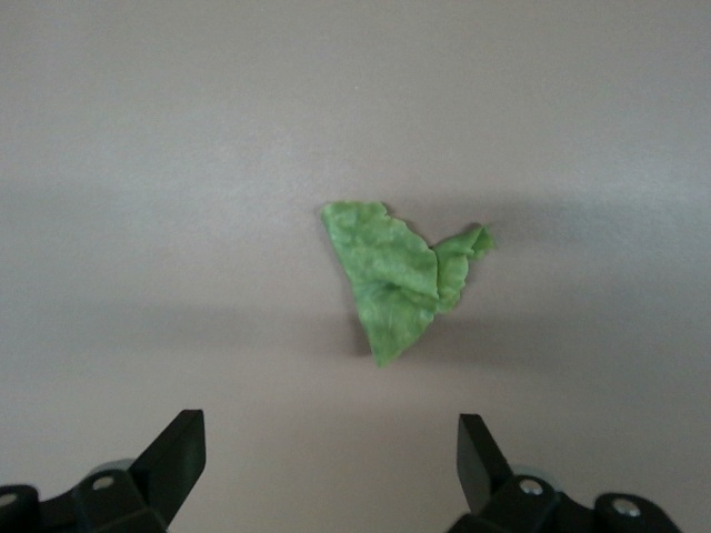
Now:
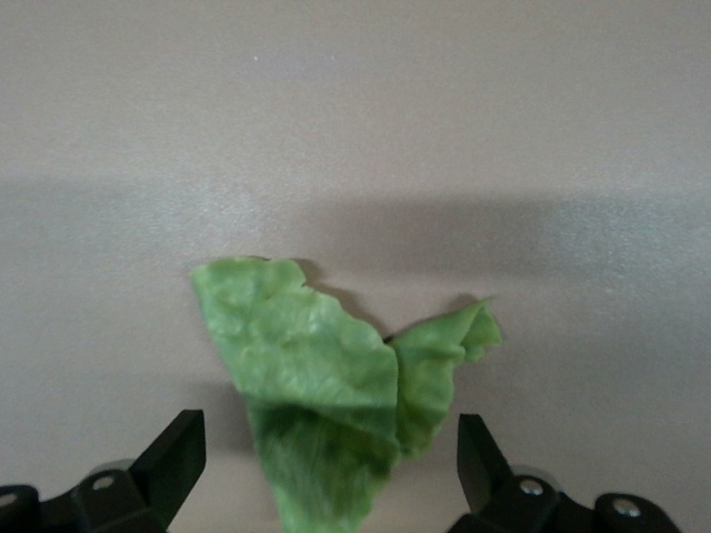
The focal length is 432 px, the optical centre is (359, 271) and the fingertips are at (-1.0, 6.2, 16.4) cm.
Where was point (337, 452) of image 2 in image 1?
[405, 304]
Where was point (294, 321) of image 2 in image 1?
[381, 234]
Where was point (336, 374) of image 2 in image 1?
[404, 262]
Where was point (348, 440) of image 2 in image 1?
[411, 297]
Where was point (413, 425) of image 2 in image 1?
[446, 288]
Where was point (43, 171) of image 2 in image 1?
[232, 152]
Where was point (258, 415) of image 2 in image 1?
[360, 288]
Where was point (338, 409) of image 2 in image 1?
[406, 280]
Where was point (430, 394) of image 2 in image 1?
[455, 272]
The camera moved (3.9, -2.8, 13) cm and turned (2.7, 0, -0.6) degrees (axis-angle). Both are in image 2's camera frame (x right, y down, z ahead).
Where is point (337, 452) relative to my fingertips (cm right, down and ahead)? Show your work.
In image 1: (405, 304)
Lens distortion: small
Without the rotation = (405, 304) rotated by (-2.7, 0, 0.6) degrees = (405, 325)
Parallax in y = 325 - 452 = -127 px
Pixels from centre = 325 - 271 = 54 px
Depth = (focal length × move down - pixels from centre × move ahead) / parallax = (432 × (-2.8) - 54 × 13) / (-127) = (-1209.6 - 702) / (-127) = -1911.6 / (-127) = 15.1 cm
Right of the camera = (x - centre x) × depth / focal length = (337 - 359) × 15.1 / 432 = -0.8 cm
Down from the camera = (y - centre y) × depth / focal length = (452 - 271) × 15.1 / 432 = 6.3 cm
From the fingertips = (right, down, depth) - fingertips = (-0.8, 6.3, 15.1) - (-1.0, 6.2, 16.4) = (0.2, 0.1, -1.3) cm
Would the fingertips close on that exact spot? yes
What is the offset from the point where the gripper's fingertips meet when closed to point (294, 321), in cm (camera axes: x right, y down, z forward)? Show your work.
In image 1: (381, 234)
Lens distortion: small
Without the rotation = (381, 234) rotated by (-2.7, 0, 0.6) degrees = (381, 255)
Parallax in x = 381 - 294 = 87 px
Pixels from centre = 381 - 359 = 22 px
Depth = (focal length × move right - pixels from centre × move ahead) / parallax = (432 × 3.9 - 22 × 13) / 87 = (1684.8 - 286) / 87 = 1398.8 / 87 = 16.1 cm
Right of the camera = (x - centre x) × depth / focal length = (294 - 359) × 16.1 / 432 = -2.4 cm
Down from the camera = (y - centre y) × depth / focal length = (321 - 271) × 16.1 / 432 = 1.9 cm
From the fingertips = (right, down, depth) - fingertips = (-2.4, 1.9, 16.1) - (-1.0, 6.2, 16.4) = (-1.4, -4.3, -0.3) cm
Would the fingertips close on that exact spot? no
